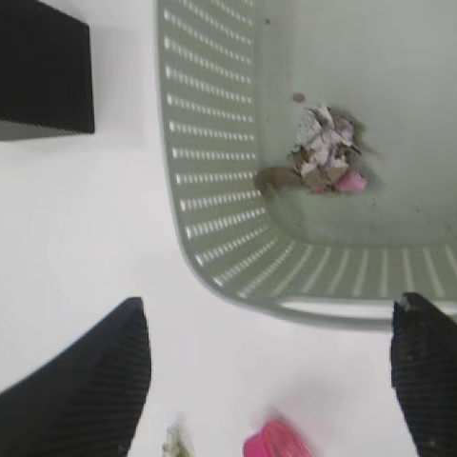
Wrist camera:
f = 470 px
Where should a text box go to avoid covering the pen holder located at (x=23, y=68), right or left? right
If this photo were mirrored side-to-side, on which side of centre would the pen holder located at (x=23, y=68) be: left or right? right
